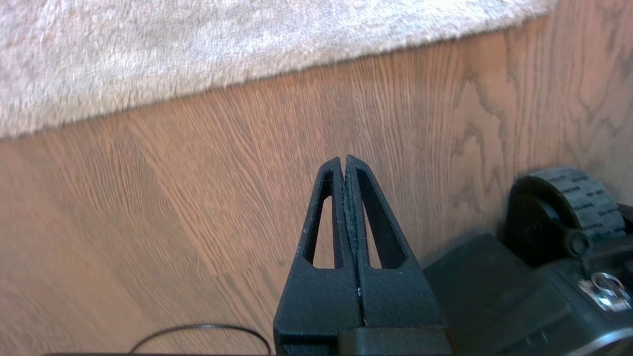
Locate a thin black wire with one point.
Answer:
[202,325]

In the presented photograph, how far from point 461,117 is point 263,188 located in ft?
0.890

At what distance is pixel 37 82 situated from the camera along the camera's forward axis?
323mm

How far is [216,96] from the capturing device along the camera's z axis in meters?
0.363

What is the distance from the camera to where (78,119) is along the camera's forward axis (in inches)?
13.70

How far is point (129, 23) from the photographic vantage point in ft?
1.008

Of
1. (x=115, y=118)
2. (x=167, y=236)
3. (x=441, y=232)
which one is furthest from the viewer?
(x=441, y=232)

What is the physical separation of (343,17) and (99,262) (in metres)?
0.459

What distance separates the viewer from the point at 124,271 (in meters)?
0.482

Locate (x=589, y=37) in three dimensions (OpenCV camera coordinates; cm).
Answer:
(32.0, -16.5, 38.9)

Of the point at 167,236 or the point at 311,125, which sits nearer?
the point at 311,125

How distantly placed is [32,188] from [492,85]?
1.871 ft

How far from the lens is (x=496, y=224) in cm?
53.7

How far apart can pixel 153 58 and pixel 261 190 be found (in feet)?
0.645

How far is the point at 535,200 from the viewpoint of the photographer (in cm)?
42.7

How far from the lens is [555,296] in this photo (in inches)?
11.94

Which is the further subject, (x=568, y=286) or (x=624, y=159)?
(x=624, y=159)

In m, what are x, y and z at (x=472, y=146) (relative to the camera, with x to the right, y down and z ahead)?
(0.212, -0.043, 0.449)
